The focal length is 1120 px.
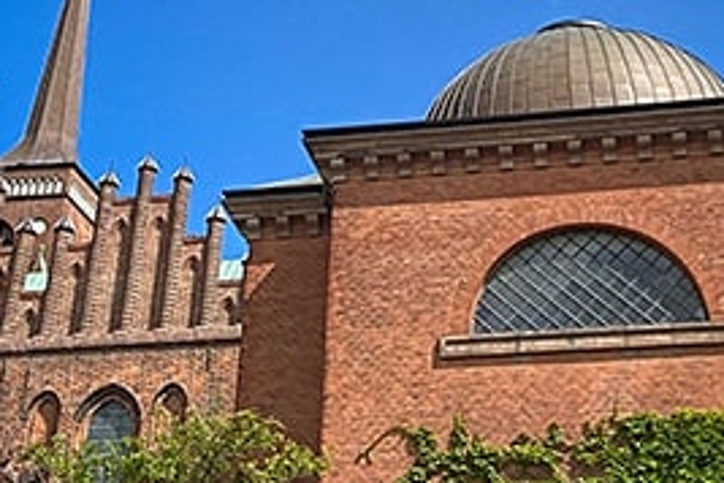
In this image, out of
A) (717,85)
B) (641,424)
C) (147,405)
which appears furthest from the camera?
(147,405)

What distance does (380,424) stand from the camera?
1587 cm

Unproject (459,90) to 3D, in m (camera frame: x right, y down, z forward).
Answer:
(1.79, -2.74, 20.23)

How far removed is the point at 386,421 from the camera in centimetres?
1585

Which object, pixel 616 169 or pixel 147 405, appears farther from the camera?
pixel 147 405

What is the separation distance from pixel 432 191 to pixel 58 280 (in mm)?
17503

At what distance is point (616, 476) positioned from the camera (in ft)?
47.6

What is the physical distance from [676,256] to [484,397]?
132 inches

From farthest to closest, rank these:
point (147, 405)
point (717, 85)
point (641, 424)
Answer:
point (147, 405) → point (717, 85) → point (641, 424)

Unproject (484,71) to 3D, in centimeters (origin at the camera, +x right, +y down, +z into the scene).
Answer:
(222, -307, 2009)

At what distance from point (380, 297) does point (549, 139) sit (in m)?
3.40

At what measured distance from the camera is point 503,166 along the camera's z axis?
54.8 feet

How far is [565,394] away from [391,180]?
13.9 ft

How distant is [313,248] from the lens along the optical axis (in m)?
18.2

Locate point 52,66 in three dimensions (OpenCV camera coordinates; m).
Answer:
(-12.32, -7.07, 45.90)

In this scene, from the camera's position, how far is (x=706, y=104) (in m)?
15.9

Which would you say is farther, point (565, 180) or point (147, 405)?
point (147, 405)

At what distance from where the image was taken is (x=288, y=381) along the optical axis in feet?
57.9

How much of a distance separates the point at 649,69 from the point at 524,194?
3.92 m

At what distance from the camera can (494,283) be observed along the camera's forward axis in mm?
16400

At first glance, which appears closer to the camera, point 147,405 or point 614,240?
point 614,240

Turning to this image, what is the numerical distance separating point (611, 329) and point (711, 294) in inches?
58.2

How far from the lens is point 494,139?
1669cm
